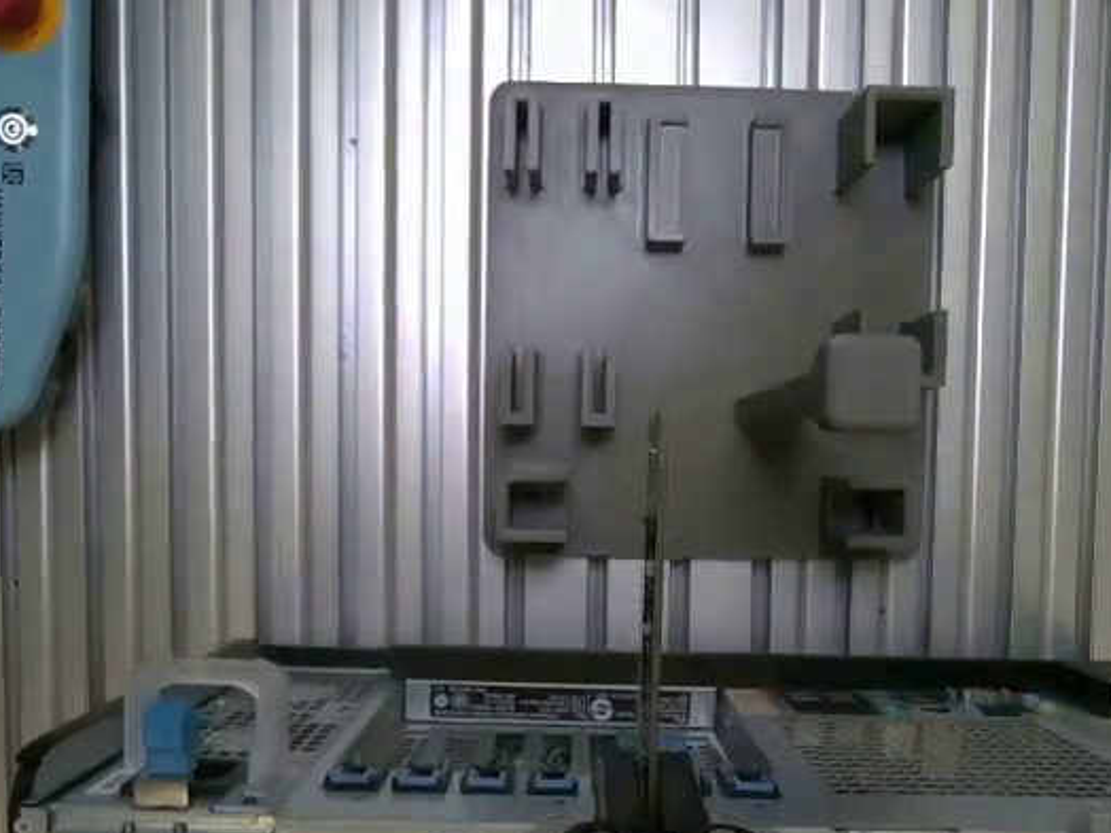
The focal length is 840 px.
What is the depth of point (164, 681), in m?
0.258
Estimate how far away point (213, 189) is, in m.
0.382
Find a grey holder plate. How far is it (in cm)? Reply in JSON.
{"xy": [688, 238], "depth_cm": 38.2}
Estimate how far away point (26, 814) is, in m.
0.227
